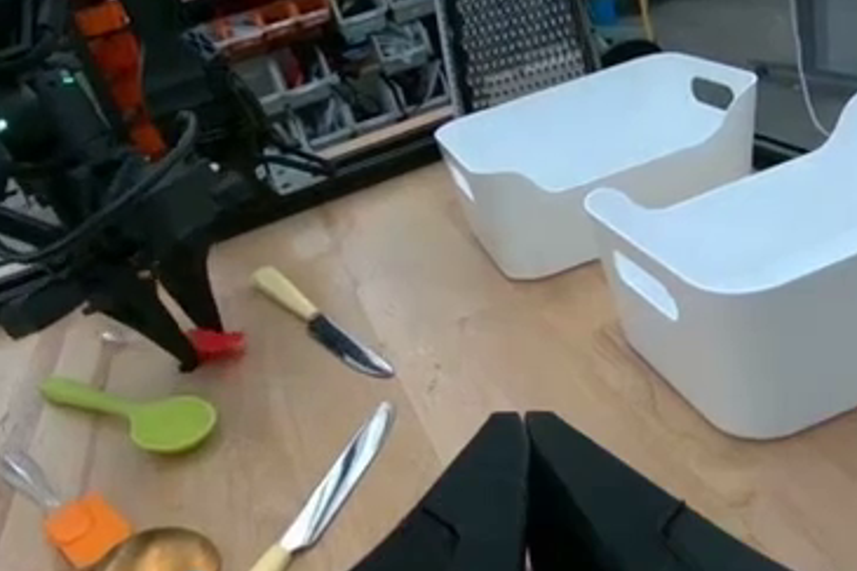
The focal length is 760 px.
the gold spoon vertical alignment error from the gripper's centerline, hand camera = down 7 in
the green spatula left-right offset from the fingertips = left 7 in
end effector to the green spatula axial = 12 in
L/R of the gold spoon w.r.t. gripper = left
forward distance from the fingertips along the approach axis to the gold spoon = 8 in
